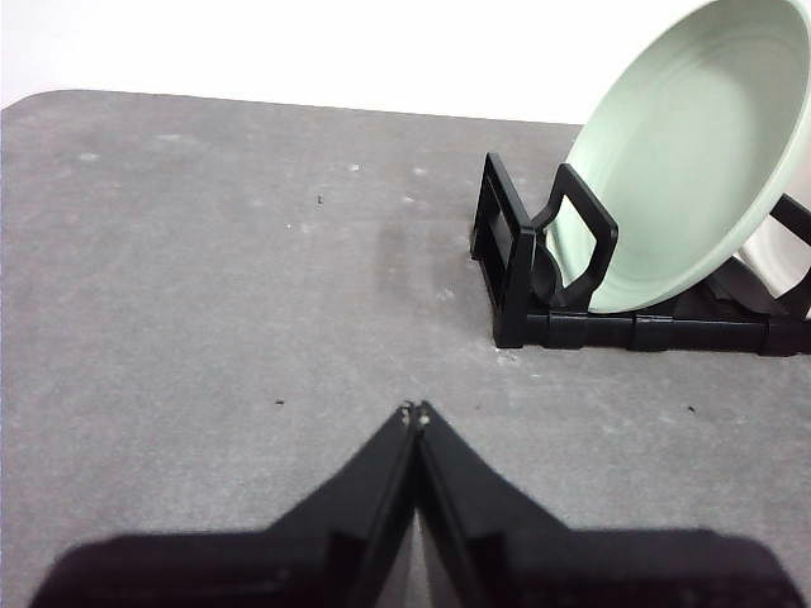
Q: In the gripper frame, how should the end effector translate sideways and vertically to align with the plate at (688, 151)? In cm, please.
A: right: 16.2cm, up: 3.7cm
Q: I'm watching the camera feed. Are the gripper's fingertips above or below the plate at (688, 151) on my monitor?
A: below
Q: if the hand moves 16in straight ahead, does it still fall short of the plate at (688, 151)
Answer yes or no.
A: no
